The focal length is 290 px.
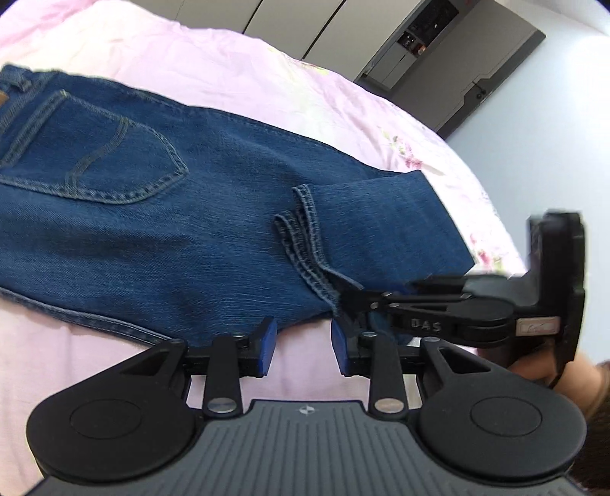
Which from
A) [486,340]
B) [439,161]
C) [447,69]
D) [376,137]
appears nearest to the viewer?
[486,340]

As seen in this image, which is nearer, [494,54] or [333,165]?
[333,165]

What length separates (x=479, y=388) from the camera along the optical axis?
0.195 feet

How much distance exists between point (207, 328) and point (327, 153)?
0.961 ft

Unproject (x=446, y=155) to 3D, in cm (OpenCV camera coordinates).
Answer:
(49.8, -35.7, 87.8)

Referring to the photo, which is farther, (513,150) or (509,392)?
(513,150)

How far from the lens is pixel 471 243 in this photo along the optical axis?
23.39 inches

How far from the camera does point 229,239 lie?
0.206 metres

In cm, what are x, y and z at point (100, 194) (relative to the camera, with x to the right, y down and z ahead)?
(-14.3, -4.4, 15.7)

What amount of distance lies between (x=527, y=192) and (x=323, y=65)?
68.50 inches

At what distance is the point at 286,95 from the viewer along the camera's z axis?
438 millimetres

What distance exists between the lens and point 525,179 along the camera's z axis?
162.7 centimetres

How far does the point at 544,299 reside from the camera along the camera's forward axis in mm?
126

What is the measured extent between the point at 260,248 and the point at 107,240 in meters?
0.117

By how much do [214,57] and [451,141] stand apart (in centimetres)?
250.6

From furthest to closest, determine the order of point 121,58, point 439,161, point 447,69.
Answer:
point 447,69 > point 439,161 > point 121,58

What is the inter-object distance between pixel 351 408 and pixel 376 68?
486.0 centimetres

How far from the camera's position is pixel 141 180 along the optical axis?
18.4cm

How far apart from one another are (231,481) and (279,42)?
76.04 inches

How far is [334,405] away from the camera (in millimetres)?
62

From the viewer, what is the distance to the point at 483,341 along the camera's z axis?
0.467ft

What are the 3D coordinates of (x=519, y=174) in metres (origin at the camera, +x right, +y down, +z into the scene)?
(1.643, -0.630, 1.674)

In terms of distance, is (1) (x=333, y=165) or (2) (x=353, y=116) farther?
(2) (x=353, y=116)
